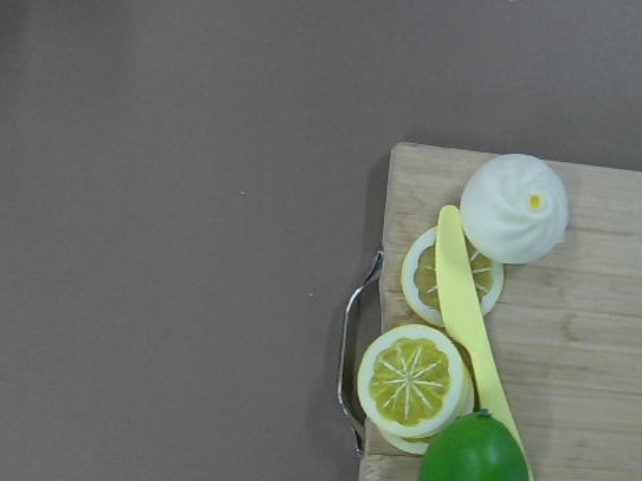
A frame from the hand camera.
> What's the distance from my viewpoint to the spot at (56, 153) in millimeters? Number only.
371
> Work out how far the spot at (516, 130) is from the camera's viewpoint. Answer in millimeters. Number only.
390
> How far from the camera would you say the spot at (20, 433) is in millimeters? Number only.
355
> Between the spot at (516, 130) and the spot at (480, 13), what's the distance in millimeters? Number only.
75
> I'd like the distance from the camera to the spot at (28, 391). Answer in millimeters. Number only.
357
